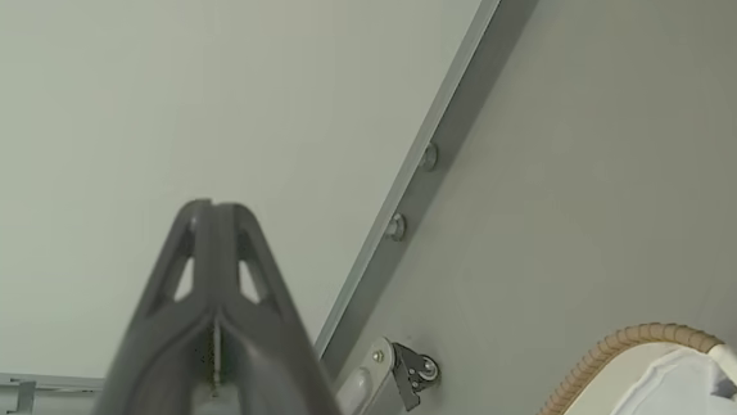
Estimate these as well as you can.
Measured in 3D, the distance from the surface at (298,103) to the surface at (733,255) is 393 millimeters.
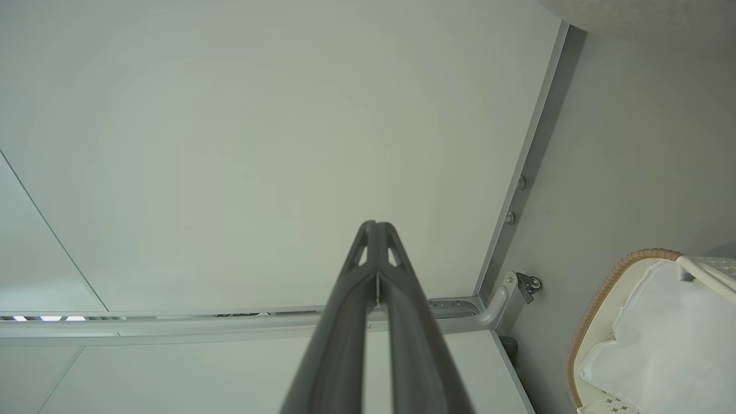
Measured in 3D, the distance from the surface at (583,187) to the surface at (665,205) is 162 millimeters.
